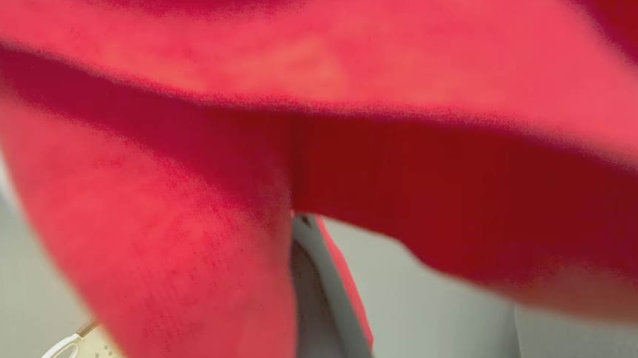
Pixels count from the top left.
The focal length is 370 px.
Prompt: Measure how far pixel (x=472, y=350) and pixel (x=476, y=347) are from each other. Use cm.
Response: 0.9 cm

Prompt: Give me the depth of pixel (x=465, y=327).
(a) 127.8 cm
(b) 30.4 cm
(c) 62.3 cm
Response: (c) 62.3 cm

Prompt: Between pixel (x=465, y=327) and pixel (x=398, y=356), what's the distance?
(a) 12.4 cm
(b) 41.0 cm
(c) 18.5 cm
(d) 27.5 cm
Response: (a) 12.4 cm

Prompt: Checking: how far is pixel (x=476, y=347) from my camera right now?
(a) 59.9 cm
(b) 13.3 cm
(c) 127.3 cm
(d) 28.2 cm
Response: (a) 59.9 cm

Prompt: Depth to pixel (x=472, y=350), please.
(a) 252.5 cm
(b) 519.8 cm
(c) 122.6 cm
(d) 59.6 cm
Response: (d) 59.6 cm

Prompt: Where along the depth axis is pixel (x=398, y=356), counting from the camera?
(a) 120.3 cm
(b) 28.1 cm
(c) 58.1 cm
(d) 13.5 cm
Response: (c) 58.1 cm

